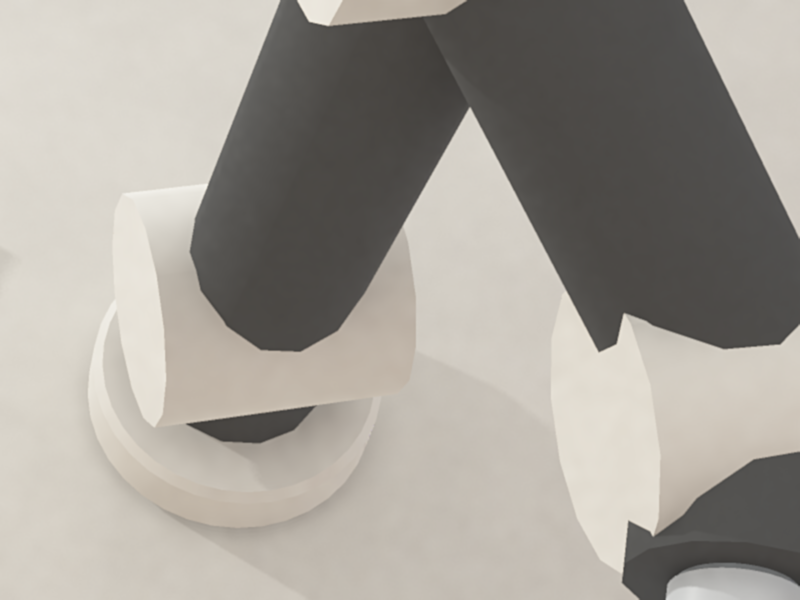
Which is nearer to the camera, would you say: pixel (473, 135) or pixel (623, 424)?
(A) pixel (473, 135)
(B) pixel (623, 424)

(B)

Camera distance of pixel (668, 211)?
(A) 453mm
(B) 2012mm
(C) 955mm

(C)

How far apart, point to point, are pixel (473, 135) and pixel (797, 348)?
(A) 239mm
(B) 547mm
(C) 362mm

(B)

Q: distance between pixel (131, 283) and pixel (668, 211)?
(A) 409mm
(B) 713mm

(A)

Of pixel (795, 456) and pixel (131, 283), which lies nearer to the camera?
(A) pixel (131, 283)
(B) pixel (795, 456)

(B)

